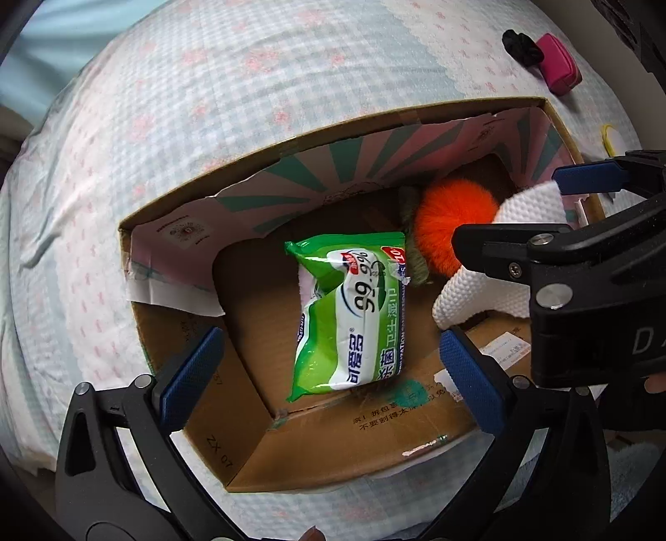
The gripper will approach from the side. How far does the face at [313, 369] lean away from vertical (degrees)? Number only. 60
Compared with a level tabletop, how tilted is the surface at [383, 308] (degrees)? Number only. 27
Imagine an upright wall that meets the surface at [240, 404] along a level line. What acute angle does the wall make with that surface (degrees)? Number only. 6
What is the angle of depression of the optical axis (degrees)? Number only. 89
